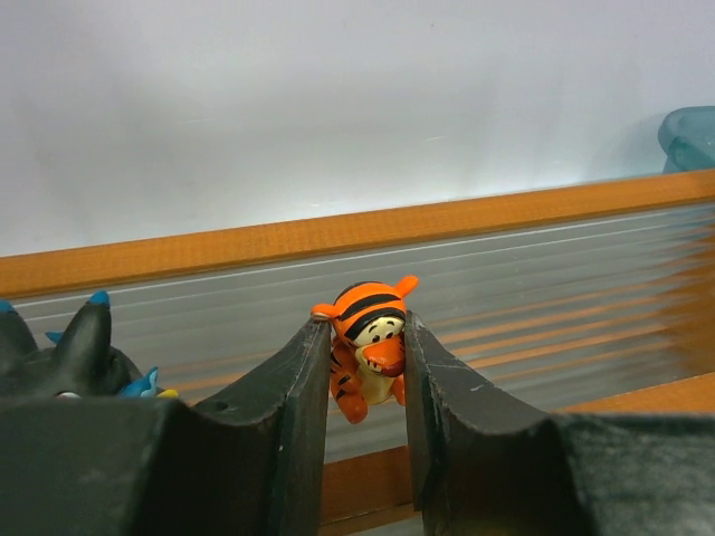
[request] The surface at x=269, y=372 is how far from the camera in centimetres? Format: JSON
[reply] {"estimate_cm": 9.3}
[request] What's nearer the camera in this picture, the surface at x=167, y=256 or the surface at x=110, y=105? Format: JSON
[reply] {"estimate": "surface at x=167, y=256"}
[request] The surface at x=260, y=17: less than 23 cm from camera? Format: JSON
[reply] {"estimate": false}
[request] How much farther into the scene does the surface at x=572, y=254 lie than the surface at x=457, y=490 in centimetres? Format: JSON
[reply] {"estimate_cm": 16.3}
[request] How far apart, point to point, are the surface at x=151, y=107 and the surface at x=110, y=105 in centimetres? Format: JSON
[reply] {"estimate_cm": 3.3}
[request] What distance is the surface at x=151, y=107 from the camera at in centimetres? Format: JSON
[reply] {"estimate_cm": 39.1}
